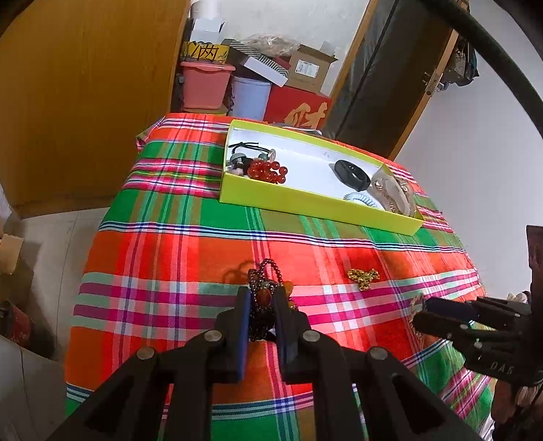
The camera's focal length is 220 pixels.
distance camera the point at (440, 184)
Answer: 57.8 inches
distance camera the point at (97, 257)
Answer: 5.1 inches
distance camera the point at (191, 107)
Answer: 31.1 inches
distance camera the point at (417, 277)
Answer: 8.8 inches
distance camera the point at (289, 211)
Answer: 9.0 inches
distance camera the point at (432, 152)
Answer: 58.7 inches
